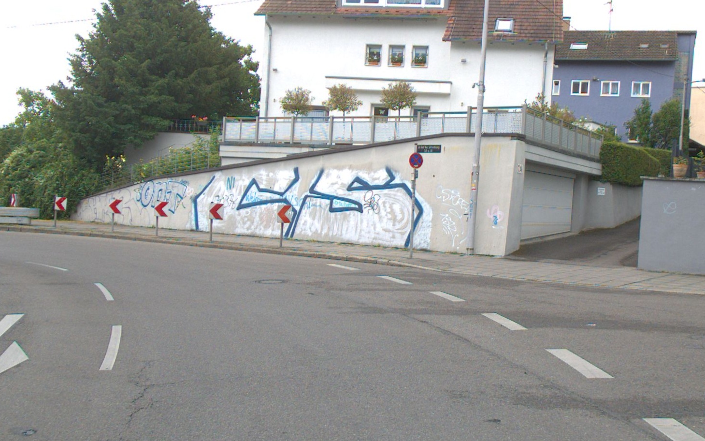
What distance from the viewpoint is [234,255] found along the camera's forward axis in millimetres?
22580

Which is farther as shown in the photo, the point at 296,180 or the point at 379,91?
the point at 379,91

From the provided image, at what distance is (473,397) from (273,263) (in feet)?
46.2

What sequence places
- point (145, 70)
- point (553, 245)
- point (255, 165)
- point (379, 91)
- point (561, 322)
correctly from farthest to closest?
point (145, 70), point (379, 91), point (255, 165), point (553, 245), point (561, 322)

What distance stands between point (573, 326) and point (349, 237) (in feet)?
52.5

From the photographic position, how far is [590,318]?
1115cm

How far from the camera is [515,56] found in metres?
31.4

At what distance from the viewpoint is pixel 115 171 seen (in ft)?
134

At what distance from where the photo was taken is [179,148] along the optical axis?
122ft

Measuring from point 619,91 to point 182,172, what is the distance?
107ft

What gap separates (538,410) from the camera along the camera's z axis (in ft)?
19.9

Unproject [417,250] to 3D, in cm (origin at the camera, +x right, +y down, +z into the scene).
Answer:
(203, 88, 2413)

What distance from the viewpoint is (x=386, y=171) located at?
25.4m

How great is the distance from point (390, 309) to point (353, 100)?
57.6ft

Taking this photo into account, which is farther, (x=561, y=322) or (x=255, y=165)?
(x=255, y=165)

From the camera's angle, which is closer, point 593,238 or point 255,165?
point 593,238

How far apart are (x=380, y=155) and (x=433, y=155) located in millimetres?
2122

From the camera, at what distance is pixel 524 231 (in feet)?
74.3

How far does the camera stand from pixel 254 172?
29576mm

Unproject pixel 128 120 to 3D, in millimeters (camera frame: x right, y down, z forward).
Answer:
(-10513, -4495, 36992)

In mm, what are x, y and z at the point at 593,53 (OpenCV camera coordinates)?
(16499, -10856, 52967)

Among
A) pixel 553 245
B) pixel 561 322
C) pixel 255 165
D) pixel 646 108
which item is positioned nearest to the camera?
pixel 561 322

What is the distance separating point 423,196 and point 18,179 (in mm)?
23041
